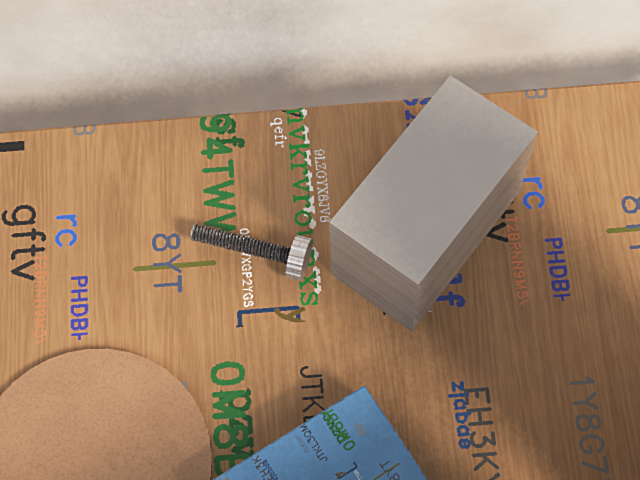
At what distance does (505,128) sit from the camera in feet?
1.620

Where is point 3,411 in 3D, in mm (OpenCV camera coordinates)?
(-133, 72, 515)

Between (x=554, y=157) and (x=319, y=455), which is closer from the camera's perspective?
(x=319, y=455)

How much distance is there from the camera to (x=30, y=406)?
0.515m

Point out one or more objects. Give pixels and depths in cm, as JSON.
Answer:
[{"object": "bolt", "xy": [260, 248], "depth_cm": 53.0}]

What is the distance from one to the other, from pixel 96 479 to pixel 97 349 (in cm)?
5.6

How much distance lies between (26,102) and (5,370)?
7.07 inches

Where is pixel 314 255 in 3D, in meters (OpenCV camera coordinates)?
(-0.002, 0.007, 0.541)

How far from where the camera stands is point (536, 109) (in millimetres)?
564

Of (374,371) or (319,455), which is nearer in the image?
(319,455)

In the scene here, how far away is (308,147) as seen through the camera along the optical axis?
0.560 meters

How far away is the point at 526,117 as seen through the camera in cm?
56.3

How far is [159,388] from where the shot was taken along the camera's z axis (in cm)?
51.7

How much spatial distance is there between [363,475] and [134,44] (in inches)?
9.85

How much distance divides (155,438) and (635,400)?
0.201 meters

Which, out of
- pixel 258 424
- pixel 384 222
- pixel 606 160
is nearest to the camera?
pixel 384 222

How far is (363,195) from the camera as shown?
485 mm

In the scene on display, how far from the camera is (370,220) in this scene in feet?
1.577
